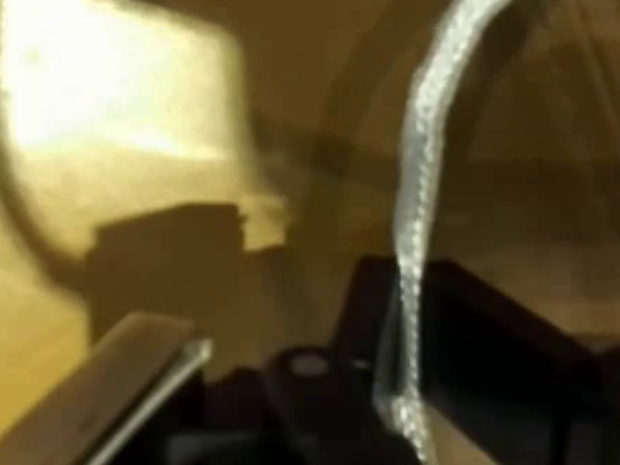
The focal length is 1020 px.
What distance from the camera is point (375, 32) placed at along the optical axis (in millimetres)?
164

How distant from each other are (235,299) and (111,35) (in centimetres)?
5.0

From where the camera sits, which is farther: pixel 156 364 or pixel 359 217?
pixel 359 217

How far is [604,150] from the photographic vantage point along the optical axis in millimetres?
167

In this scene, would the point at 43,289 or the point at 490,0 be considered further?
the point at 43,289

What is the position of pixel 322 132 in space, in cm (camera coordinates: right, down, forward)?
(0.2, -1.7, 16.9)

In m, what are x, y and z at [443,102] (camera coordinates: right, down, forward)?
(0.021, -0.021, 0.163)

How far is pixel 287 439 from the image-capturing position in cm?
10.7

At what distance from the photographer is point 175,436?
0.12m

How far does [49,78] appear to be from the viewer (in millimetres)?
169

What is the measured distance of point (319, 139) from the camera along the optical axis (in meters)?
0.17

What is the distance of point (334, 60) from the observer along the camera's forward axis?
0.17 metres

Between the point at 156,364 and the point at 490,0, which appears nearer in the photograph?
the point at 156,364

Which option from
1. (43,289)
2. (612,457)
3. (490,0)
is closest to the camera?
(612,457)

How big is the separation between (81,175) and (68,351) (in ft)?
0.11

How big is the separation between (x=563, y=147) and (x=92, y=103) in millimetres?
78

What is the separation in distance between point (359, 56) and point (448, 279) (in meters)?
0.04

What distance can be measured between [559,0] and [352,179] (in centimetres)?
4.3

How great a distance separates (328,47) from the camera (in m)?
0.17

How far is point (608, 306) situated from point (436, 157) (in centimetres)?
3.9

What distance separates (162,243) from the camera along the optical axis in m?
0.18

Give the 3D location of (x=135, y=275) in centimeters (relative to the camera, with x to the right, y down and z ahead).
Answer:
(-3.1, 0.8, 17.9)

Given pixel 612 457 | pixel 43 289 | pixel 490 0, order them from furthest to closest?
pixel 43 289 → pixel 490 0 → pixel 612 457
